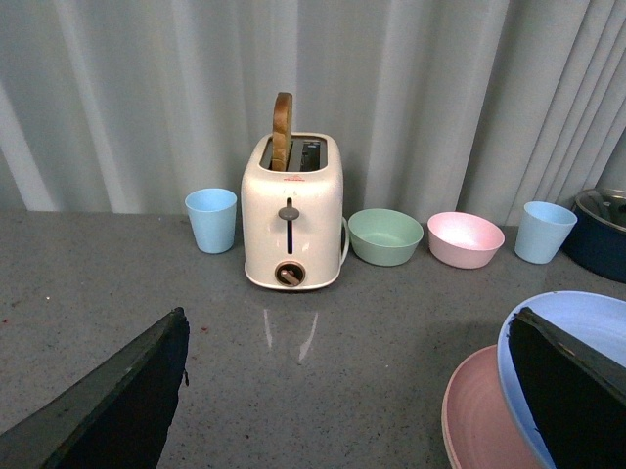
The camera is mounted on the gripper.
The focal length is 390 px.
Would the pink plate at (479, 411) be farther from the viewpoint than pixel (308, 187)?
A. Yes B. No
B

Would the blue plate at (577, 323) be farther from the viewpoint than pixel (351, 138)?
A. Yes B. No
B

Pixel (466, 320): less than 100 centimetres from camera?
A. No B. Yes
B

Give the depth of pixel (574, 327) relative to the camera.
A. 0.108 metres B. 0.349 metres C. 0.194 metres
B

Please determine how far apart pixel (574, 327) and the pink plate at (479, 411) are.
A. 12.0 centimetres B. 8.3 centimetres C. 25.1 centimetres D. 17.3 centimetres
A

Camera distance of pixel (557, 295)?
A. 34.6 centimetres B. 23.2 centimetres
A

